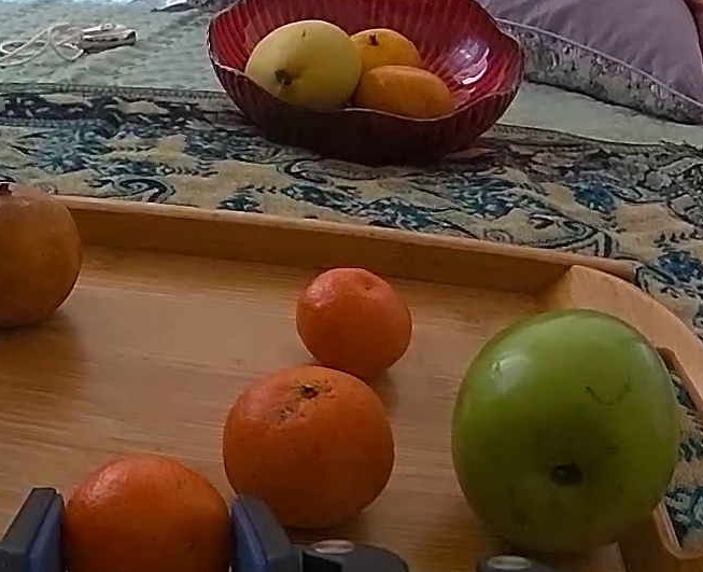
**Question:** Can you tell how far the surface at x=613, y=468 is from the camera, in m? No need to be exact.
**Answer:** 0.17 m, roughly.

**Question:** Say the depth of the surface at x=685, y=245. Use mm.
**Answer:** The depth is 399 mm.

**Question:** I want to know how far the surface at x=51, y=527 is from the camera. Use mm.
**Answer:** About 112 mm.

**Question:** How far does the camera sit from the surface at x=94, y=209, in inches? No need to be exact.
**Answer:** Estimated at 12 in.

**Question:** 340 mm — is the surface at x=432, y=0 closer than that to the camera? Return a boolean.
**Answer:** false

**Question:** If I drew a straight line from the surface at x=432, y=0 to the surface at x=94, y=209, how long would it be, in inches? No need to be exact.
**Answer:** Roughly 15 in in a straight line.

